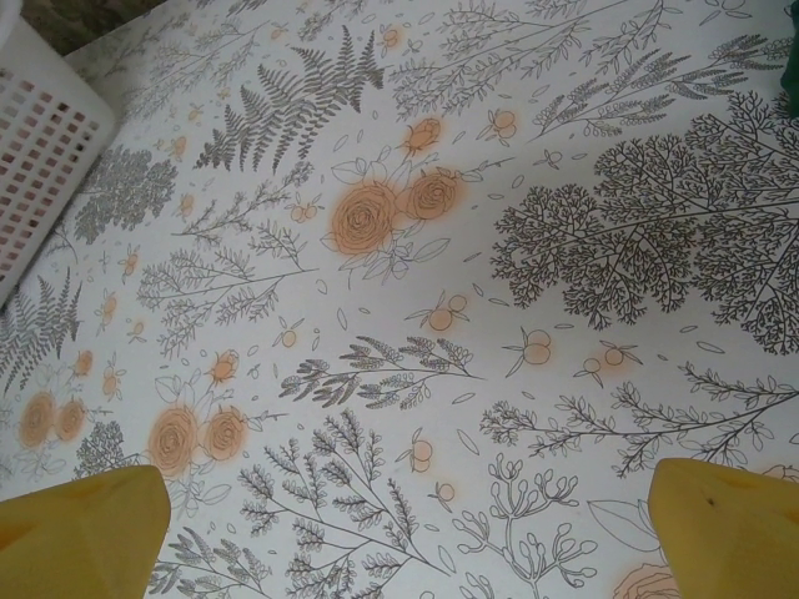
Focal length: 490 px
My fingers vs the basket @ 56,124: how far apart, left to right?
272 mm to the left
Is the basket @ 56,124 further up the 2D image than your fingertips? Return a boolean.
true
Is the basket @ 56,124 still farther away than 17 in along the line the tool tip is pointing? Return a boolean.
false
